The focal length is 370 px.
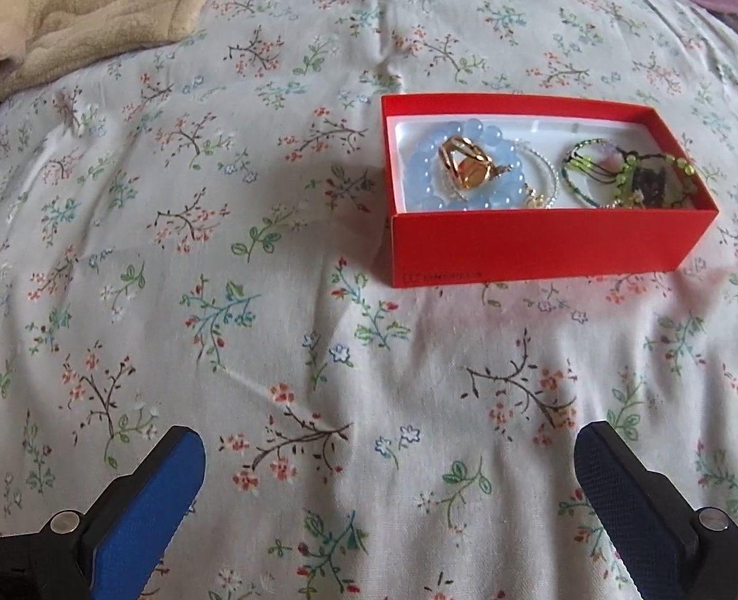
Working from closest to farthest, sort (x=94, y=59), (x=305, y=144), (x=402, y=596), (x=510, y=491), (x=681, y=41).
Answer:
(x=402, y=596) → (x=510, y=491) → (x=305, y=144) → (x=681, y=41) → (x=94, y=59)

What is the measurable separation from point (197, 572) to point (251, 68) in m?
0.39

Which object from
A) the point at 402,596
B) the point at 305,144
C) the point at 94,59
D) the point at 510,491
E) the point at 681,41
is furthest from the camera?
the point at 94,59

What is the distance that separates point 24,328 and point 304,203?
0.726 ft

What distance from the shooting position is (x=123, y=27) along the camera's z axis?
0.35 meters

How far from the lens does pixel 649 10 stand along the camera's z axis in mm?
341

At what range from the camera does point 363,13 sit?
33.6cm

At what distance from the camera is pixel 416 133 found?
23.2 centimetres

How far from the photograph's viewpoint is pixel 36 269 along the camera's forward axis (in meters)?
0.27

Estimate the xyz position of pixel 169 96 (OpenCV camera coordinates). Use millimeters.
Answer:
(-194, -194, 356)

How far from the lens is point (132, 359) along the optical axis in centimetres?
21.3

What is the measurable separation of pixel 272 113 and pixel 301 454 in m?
0.24

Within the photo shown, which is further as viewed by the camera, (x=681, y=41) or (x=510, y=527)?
(x=681, y=41)

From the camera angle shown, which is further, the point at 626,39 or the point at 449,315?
the point at 626,39

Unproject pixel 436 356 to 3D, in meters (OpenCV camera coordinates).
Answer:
(0.032, 0.027, 0.207)

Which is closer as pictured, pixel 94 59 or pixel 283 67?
pixel 283 67

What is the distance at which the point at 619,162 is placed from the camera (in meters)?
0.22

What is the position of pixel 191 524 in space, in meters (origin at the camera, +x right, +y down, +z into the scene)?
(-0.081, 0.101, 0.167)

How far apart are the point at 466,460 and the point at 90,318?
0.751ft

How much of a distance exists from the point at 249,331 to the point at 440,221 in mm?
108

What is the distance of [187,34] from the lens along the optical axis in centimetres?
35.6

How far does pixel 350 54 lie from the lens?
337 mm

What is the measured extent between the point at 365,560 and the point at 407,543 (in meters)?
0.02
